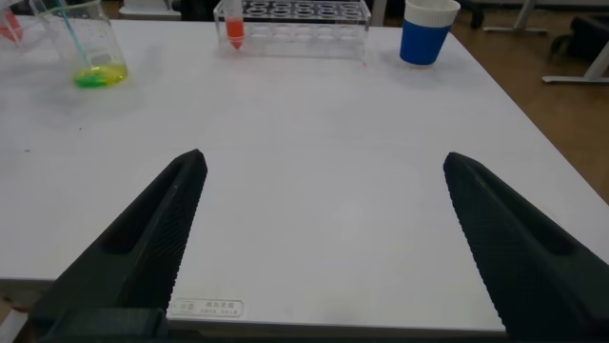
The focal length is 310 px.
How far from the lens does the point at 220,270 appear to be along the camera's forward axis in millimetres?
240

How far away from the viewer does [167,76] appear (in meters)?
0.463

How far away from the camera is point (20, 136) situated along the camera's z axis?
0.353 meters

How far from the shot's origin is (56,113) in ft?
1.271

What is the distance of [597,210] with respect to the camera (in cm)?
29.3

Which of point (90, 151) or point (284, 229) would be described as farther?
point (90, 151)

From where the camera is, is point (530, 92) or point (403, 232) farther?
point (530, 92)

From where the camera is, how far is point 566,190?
1.018 ft

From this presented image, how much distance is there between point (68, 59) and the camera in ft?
1.320

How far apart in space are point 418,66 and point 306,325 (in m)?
0.444

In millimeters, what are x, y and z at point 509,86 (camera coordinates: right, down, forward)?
(1321, -566, 1950)

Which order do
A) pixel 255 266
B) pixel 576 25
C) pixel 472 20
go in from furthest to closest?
pixel 472 20 → pixel 576 25 → pixel 255 266

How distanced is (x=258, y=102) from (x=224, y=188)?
15.9cm

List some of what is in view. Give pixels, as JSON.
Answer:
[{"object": "beaker", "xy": [90, 48]}]

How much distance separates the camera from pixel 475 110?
41.3cm

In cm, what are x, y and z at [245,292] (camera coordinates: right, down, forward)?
(-4.2, 8.6, 22.8)

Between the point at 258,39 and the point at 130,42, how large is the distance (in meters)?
0.236

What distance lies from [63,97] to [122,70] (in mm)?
84
